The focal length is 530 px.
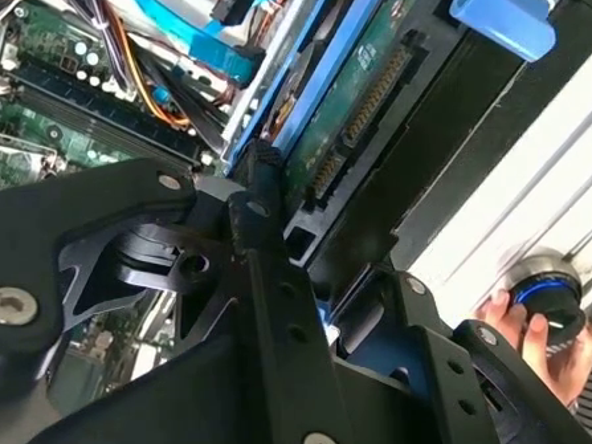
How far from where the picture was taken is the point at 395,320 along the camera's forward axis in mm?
114

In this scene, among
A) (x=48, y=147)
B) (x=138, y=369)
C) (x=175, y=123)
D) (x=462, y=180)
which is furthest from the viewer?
(x=138, y=369)

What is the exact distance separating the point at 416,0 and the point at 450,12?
0.038 feet

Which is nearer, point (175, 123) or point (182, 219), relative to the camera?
point (182, 219)

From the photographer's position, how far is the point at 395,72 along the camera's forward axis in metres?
0.11

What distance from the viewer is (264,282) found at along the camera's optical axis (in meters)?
0.09

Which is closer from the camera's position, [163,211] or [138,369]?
[163,211]

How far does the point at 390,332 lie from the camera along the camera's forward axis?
0.371ft

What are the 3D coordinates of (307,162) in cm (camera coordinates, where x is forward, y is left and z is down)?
(13.3, -0.3, -1.5)

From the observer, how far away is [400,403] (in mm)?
88

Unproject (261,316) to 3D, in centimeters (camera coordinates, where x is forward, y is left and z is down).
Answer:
(8.1, 0.5, 1.5)

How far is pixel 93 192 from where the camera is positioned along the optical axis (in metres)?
0.09

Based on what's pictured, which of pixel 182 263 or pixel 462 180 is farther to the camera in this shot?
pixel 462 180

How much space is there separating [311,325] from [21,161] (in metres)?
0.37

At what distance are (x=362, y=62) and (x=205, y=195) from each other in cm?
4.8

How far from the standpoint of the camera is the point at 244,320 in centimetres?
8.4

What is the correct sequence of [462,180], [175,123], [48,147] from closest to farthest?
[462,180], [175,123], [48,147]

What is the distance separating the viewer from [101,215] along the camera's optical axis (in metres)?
0.09

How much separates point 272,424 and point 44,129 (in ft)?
1.22

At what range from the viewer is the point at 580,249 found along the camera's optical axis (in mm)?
468

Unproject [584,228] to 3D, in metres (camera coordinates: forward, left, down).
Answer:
(0.456, -0.245, 0.006)

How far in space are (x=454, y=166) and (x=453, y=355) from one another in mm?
140

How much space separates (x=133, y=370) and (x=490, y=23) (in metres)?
0.43
